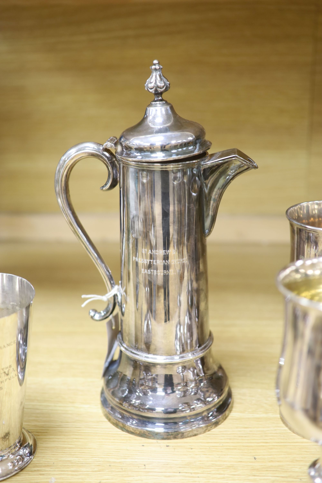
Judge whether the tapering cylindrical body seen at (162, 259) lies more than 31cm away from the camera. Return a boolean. True
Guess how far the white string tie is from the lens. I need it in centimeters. 70.0cm.
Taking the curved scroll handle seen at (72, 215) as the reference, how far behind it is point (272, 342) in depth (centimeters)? 11.6cm.
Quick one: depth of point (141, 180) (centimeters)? 64.3cm.
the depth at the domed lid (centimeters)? 63.3cm.
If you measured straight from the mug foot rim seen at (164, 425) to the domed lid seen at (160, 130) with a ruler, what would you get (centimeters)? 24.4cm.
